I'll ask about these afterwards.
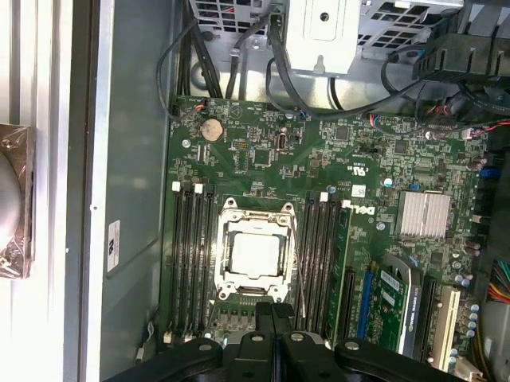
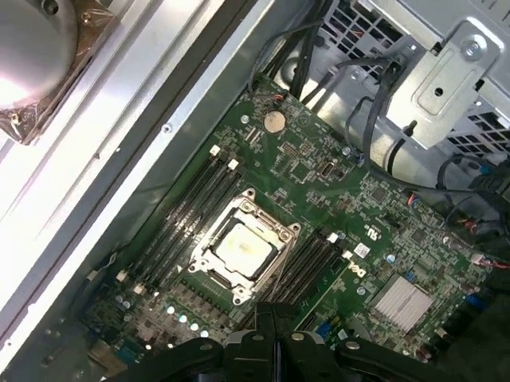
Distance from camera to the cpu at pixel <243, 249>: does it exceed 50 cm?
Nope.
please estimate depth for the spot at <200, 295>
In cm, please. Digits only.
31.7
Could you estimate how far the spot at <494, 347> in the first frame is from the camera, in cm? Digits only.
31.0
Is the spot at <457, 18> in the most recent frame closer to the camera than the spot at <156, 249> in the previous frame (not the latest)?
Yep.
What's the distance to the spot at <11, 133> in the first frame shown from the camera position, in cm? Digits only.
31.2
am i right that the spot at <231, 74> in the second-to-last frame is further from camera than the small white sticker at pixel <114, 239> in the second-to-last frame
Yep.
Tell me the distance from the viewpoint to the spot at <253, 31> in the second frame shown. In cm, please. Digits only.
15.5
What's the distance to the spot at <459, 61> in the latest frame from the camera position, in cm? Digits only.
21.7
